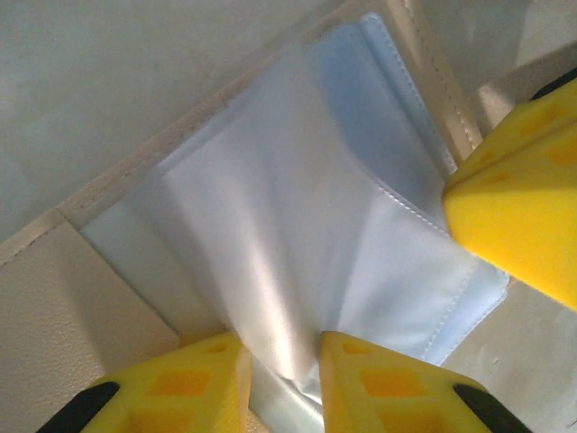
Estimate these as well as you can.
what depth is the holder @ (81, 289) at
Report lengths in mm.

81 mm

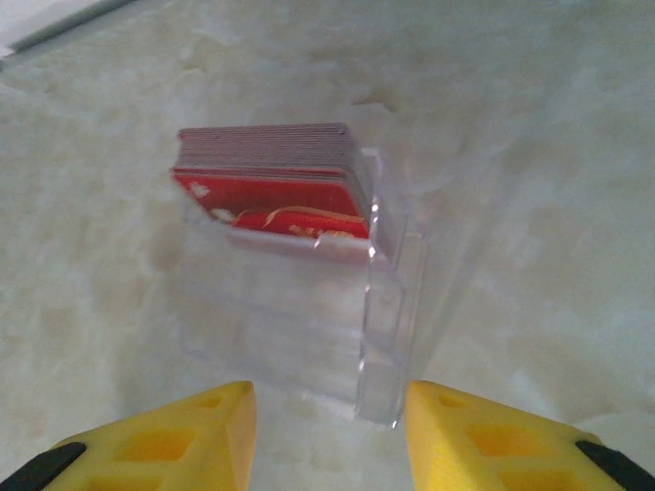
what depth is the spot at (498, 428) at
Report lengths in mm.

71 mm

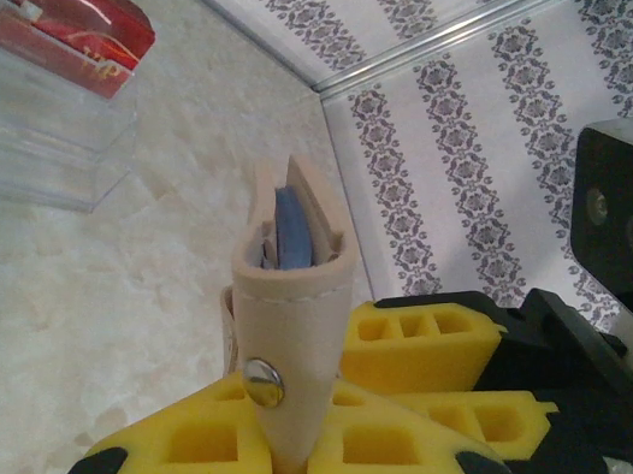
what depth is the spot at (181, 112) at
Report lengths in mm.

454 mm

